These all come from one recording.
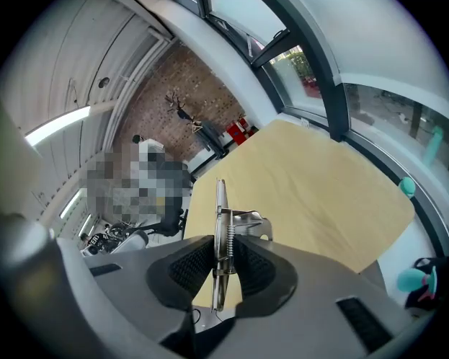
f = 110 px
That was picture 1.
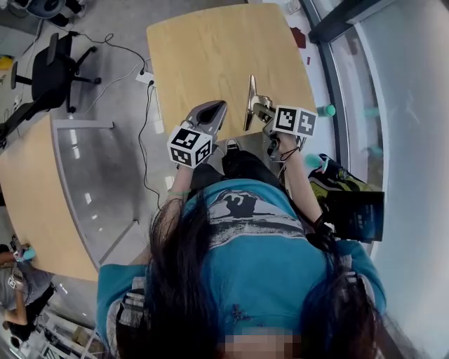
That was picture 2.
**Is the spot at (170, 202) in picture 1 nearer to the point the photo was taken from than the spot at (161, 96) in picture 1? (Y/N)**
Y

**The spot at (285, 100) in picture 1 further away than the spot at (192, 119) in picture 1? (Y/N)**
N

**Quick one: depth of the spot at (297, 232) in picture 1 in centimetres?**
18

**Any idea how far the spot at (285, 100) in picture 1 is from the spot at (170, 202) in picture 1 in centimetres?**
205

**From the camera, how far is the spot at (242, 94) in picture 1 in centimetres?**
119

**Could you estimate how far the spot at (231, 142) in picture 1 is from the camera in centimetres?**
264

